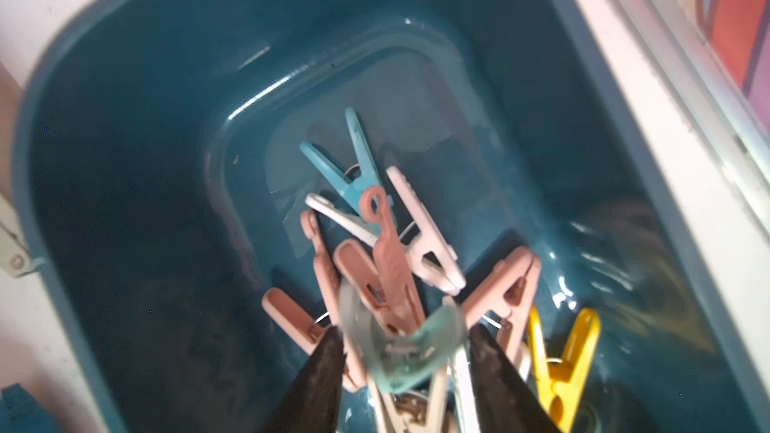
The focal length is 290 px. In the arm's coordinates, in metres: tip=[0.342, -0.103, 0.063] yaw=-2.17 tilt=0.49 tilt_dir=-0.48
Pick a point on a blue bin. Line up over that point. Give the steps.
Blue bin: pixel (135, 118)
Where the gripper would land: (410, 310)
Offset right in the image ≈ -0.103 m
Offset up in the image ≈ 0.070 m
Image right, in the arm's axes = (cos(yaw), sin(yaw)) = (cos(-2.17), sin(-2.17)) = (-0.564, -0.826)
Image up, in the arm's axes = (-sin(yaw), cos(yaw)) = (0.826, -0.564)
Move = offset right · image right + offset up · image up = -0.103 · (-0.564, -0.826) + 0.070 · (0.826, -0.564) = (0.116, 0.046) m
Target = tip + move = (0.342, -0.103) + (0.116, 0.046) = (0.458, -0.057) m
Length of the move = √(0.116² + 0.046²) = 0.125 m
Lined up before moving (within 0.02 m)? 0.125 ≥ 0.02, so no
